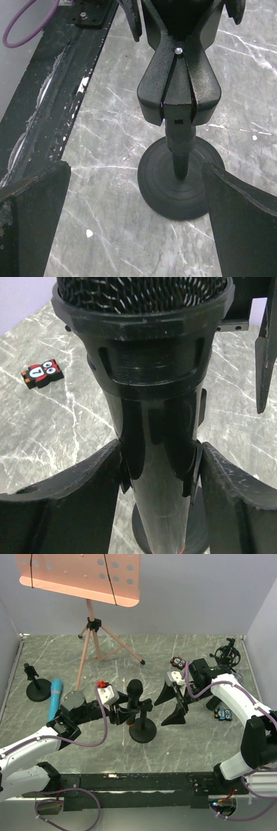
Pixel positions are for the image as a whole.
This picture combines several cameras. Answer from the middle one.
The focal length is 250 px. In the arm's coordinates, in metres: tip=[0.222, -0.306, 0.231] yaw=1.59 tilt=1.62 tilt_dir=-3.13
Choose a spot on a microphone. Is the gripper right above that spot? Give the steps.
Microphone: at (159, 392)
Where the gripper would land: (170, 546)
Offset right in the picture: about 0.003 m
Offset up in the picture: about -0.027 m (measured parallel to the ground, though from here the point appears above the landing spot)
Picture right, in the arm's axes = (cos(yaw), sin(yaw)) = (cos(1.59), sin(1.59)) = (-0.019, 1.000)
Picture up, in the arm's axes = (-sin(yaw), cos(yaw)) = (-1.000, -0.019)
Move = offset right * picture right + offset up * picture up = 0.003 * (-0.019, 1.000) + (-0.027) * (-1.000, -0.019) = (0.027, 0.004) m
New position = tip + move = (0.222, -0.306) + (0.027, 0.004) = (0.249, -0.302) m
Distance to move = sqrt(0.027^2 + 0.004^2) = 0.027 m
Lined up (within 0.02 m)? 0.027 >= 0.02, so no
